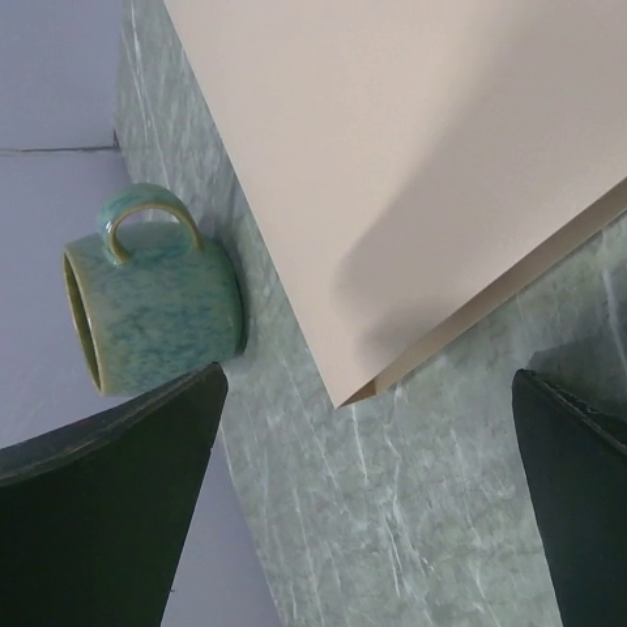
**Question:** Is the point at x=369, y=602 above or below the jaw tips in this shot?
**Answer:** The point at x=369, y=602 appears below the jaw tips in the shot.

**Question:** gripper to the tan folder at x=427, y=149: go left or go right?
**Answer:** Confirmed: right.

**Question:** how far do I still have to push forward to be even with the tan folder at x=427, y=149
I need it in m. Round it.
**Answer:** That'd be 0.04 m.

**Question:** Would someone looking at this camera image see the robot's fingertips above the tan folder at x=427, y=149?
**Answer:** No.

